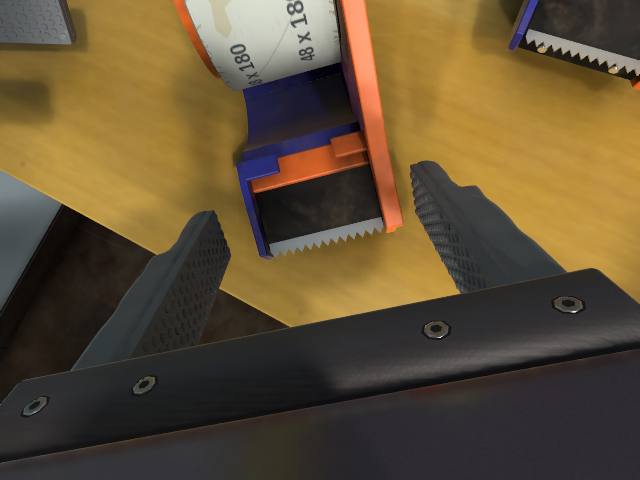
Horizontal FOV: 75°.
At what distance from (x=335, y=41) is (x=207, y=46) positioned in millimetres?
46

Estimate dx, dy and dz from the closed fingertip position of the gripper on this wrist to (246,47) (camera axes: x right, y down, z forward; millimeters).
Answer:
(-25, -57, -35)

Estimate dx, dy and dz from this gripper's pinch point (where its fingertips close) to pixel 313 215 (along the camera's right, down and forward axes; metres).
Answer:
(-0.001, 0.001, 0.001)

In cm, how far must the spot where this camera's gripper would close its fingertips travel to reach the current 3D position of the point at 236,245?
5.9

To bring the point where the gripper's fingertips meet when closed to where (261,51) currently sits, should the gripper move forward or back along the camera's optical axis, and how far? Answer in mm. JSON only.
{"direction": "back", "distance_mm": 32}

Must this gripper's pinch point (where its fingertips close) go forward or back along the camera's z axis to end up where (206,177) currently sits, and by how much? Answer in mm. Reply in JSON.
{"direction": "forward", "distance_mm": 46}

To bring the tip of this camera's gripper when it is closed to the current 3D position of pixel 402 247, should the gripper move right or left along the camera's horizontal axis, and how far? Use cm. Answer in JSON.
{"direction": "right", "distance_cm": 4.3}

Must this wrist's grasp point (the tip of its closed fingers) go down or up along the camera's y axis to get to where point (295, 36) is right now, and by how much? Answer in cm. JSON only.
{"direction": "up", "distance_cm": 6.0}

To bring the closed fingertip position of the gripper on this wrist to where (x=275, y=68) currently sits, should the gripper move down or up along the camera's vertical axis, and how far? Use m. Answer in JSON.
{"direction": "up", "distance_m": 0.055}

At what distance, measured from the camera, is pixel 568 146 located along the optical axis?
210 millimetres

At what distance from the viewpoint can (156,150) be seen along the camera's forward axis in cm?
23.7

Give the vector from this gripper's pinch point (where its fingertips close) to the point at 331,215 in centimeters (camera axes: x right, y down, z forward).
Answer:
(0.7, 0.1, 0.0)

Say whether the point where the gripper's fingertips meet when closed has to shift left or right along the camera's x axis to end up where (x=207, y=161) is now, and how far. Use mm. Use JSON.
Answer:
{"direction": "left", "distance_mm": 61}

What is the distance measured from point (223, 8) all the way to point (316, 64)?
4.4 cm

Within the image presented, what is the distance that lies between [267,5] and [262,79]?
0.116 feet

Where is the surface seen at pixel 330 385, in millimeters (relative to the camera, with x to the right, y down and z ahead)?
(2, 22, 63)

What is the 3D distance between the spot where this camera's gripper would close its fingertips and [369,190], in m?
0.025

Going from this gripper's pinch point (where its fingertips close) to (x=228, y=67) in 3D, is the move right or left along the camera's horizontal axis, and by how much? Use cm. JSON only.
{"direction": "left", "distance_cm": 3.3}

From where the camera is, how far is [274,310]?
0.704 feet

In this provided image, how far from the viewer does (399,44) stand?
22.9cm
